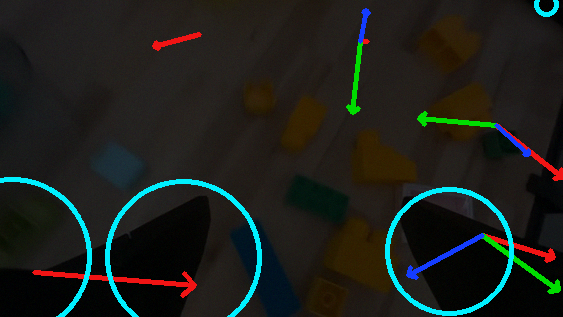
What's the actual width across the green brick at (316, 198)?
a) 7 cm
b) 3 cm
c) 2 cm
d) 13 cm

b)

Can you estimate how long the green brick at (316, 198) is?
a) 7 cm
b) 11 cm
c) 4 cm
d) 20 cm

a)

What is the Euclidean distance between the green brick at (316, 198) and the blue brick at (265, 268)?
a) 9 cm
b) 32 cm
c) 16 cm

a)

